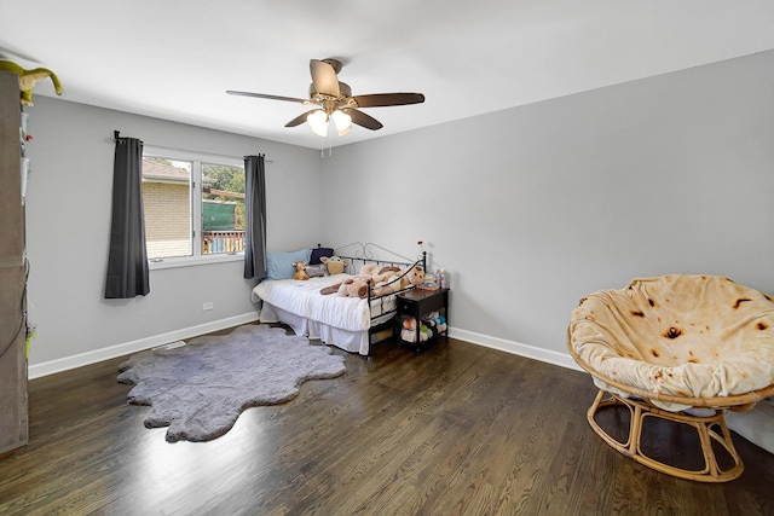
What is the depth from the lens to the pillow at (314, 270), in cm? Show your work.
Opposite edges: (305, 271), (326, 269)
Actual size across the view ≈ 31.5 cm
Apparent size = √((326 − 305)² + (271 − 269)²) = 21 px
Focal length ≈ 330 px
Distance = focal length × actual size ÷ apparent size = 330 × 31.5 ÷ 21 = 495.0 cm
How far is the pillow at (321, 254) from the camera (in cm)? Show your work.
Opposite edges: (310, 254), (333, 254)
Actual size across the view ≈ 36.8 cm
Apparent size = 333 − 310 = 23 px
Distance = focal length × actual size ÷ apparent size = 330 × 36.8 ÷ 23 = 528.0 cm
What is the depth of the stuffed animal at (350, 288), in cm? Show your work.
Opposite edges: (338, 287), (368, 287)
Actual size across the view ≈ 33.4 cm
Apparent size = 368 − 338 = 30 px
Distance = focal length × actual size ÷ apparent size = 330 × 33.4 ÷ 30 = 367.4 cm
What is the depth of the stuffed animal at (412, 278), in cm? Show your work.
Opposite edges: (400, 277), (424, 277)
Actual size across the view ≈ 29.1 cm
Apparent size = 424 − 400 = 24 px
Distance = focal length × actual size ÷ apparent size = 330 × 29.1 ÷ 24 = 400.1 cm
